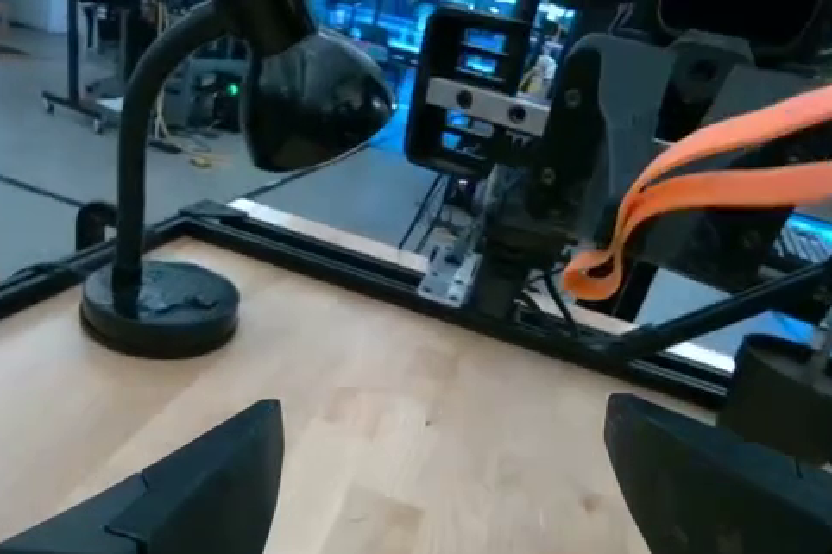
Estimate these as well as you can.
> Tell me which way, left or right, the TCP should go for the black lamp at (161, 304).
left
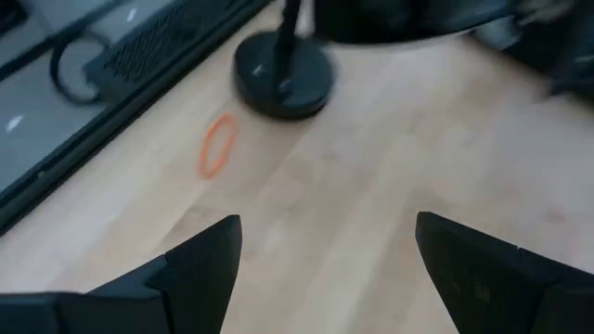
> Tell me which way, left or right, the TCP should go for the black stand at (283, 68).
left
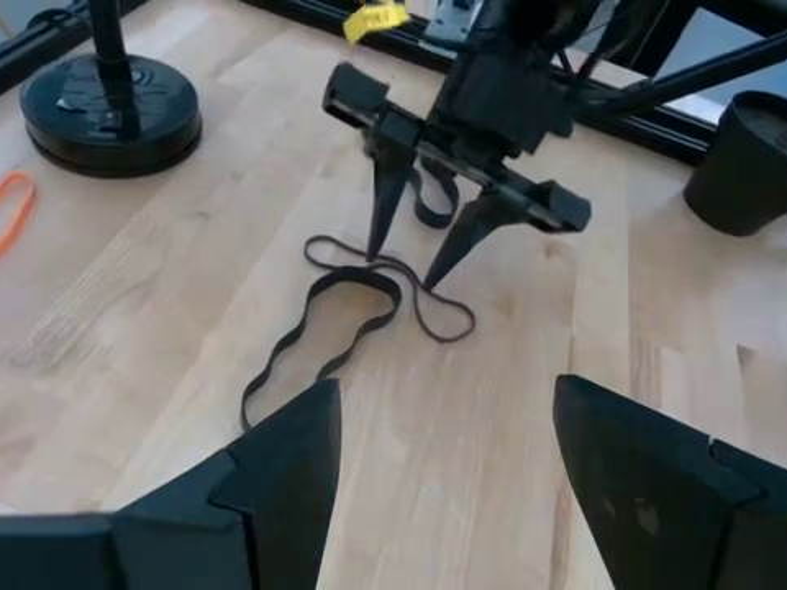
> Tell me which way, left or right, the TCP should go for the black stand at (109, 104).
left
